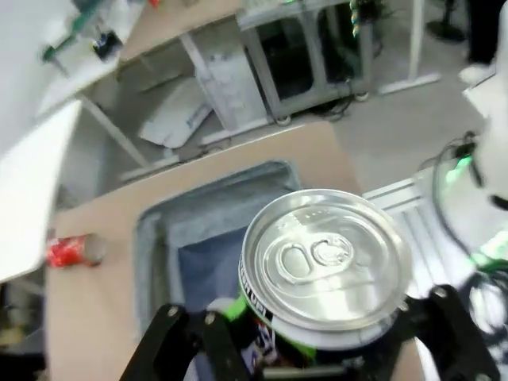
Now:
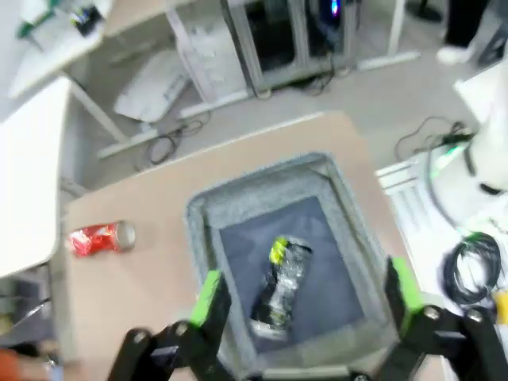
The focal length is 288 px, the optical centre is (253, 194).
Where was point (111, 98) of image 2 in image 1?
[137, 124]
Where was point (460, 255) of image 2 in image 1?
[474, 287]
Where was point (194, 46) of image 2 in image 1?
[212, 72]
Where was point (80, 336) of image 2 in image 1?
[50, 341]
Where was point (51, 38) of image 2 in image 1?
[75, 64]
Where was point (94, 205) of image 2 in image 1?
[78, 218]
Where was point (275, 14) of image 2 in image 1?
[295, 39]
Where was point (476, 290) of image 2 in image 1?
[490, 329]
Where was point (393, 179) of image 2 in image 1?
[394, 199]
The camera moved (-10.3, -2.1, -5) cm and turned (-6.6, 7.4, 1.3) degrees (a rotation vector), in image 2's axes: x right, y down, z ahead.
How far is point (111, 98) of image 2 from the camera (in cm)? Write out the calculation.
In image 1: (137, 124)
Lens distortion: too large to triangulate
Depth by eye ≈ 194.6 cm
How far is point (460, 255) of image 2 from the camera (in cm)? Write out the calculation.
In image 1: (474, 287)
Lens distortion: too large to triangulate
Depth by eye ≈ 45.6 cm
